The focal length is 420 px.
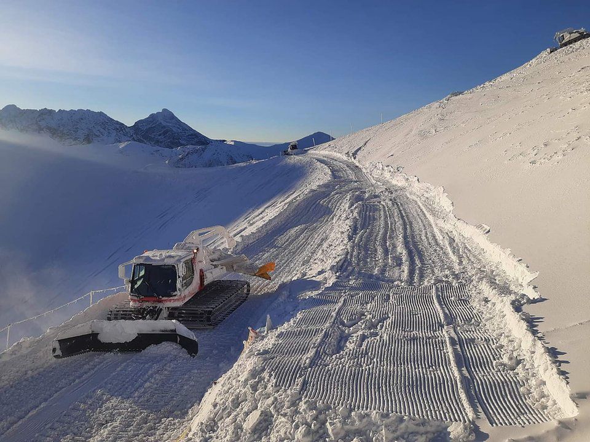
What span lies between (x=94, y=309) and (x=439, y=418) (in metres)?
7.54

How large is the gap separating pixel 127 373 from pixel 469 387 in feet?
16.5

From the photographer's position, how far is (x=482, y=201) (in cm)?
1330

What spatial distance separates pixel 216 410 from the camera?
5121 mm

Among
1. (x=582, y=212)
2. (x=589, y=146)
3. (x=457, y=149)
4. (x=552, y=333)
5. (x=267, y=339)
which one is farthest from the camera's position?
(x=457, y=149)

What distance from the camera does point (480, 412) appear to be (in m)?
4.52

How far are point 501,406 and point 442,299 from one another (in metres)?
3.53

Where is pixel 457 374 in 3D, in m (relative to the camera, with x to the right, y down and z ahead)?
(2.05, 1.94, 5.35)

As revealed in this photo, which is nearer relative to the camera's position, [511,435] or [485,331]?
[511,435]

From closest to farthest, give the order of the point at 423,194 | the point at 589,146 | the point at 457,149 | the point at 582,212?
1. the point at 582,212
2. the point at 589,146
3. the point at 423,194
4. the point at 457,149

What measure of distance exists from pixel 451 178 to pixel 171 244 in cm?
1303

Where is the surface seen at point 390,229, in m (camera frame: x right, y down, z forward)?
(3.16, 0.27, 14.01)

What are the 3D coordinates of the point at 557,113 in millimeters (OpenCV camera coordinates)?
(10626, -4362, 17156)

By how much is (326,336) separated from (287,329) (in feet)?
2.72

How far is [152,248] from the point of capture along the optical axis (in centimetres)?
1981

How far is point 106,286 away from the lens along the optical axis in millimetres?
16391

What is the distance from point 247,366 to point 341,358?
135 centimetres

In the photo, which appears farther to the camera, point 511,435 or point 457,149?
point 457,149

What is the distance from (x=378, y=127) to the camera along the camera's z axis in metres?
44.8

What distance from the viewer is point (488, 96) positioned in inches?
1348

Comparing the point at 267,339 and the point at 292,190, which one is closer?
the point at 267,339

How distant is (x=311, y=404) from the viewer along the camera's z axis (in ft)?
15.7

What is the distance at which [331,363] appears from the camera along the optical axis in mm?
5883
